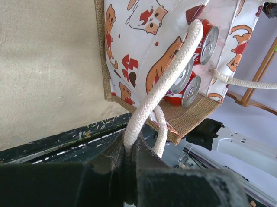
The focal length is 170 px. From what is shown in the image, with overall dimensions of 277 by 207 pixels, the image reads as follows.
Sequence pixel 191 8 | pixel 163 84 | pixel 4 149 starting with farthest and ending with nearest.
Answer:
pixel 4 149 > pixel 191 8 > pixel 163 84

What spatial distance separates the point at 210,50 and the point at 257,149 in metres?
0.309

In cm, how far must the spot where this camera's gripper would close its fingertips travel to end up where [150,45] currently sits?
8.1

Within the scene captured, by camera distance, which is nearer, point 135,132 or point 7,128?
point 135,132

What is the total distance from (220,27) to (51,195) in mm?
297

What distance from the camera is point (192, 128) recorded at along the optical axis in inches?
9.17

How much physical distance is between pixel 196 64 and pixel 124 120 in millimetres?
205

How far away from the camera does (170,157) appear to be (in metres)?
0.770

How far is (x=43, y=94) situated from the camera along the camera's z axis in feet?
0.704

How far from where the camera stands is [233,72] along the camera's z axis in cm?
26.0

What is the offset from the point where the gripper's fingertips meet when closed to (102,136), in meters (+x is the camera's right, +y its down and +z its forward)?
(-0.070, 0.039, 0.194)

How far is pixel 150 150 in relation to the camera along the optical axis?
0.095 metres

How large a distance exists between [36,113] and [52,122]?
29mm

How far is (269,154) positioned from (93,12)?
0.466 m

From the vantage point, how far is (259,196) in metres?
0.697

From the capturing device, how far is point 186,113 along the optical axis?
26.5 cm

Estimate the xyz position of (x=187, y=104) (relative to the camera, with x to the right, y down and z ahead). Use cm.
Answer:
(7.5, -0.1, 27.3)

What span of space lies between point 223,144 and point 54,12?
0.467 metres

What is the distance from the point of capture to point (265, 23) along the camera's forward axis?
58.8 cm

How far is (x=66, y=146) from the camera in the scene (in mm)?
290

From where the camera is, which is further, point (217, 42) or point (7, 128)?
point (217, 42)

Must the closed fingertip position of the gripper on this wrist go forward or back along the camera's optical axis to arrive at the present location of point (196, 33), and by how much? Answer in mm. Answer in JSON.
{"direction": "back", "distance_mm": 39}

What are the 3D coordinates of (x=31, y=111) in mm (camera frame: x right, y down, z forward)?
(-139, 8, 213)

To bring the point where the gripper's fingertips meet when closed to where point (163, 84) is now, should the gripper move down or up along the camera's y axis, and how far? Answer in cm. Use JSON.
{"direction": "up", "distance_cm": 3.7}

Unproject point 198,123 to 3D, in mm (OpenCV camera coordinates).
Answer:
(84, 28, 244)

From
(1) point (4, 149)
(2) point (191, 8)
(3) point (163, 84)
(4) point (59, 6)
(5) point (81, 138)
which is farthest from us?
(5) point (81, 138)

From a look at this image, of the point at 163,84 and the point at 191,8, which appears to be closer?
the point at 163,84
